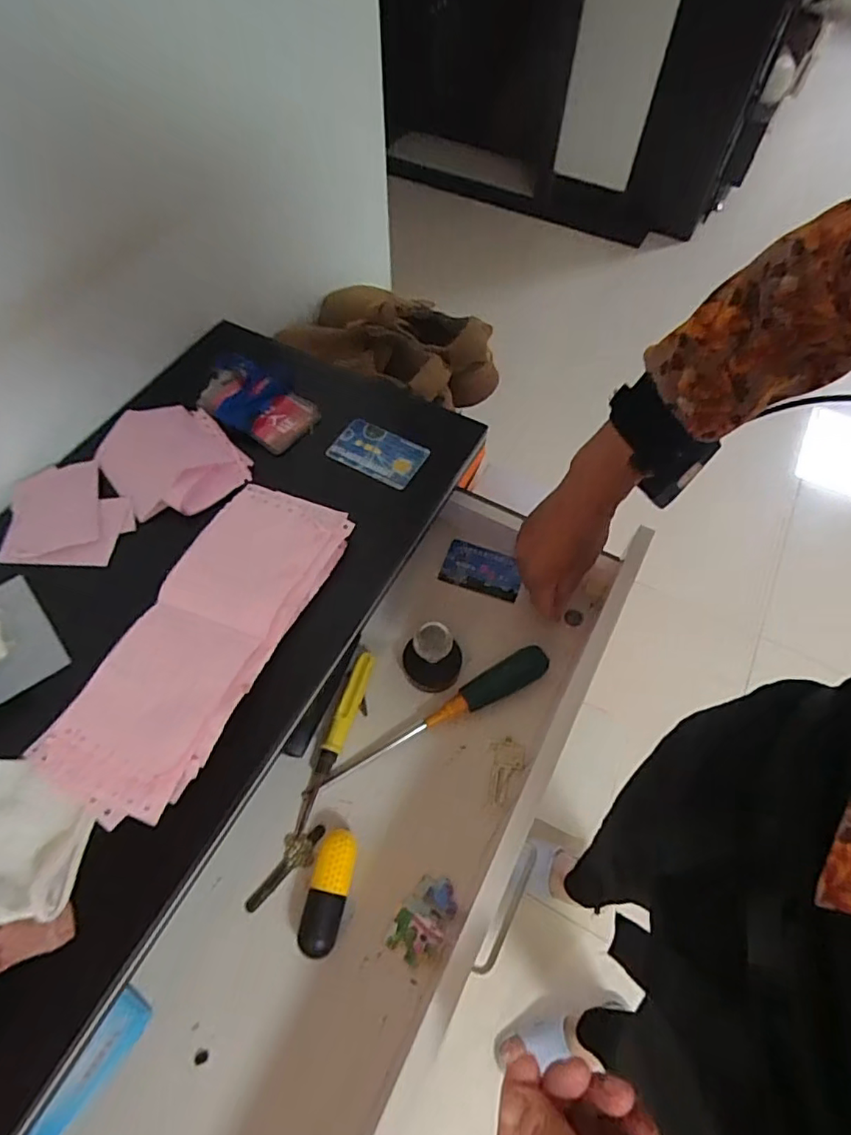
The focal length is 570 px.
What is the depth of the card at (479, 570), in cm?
60.7
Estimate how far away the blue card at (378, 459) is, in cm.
54.1
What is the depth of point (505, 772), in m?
0.502
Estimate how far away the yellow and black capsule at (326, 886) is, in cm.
45.2
